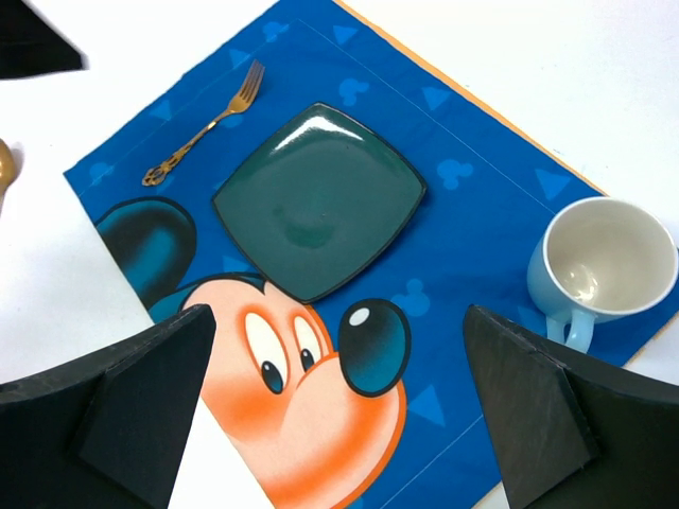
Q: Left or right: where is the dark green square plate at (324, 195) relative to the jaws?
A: left
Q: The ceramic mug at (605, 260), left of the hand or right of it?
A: right
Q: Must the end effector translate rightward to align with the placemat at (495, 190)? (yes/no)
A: yes
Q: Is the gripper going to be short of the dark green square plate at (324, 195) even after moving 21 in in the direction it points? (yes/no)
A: no
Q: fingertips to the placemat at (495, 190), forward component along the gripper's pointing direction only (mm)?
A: about 233 mm
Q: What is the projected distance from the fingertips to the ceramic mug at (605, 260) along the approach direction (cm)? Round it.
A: about 14 cm
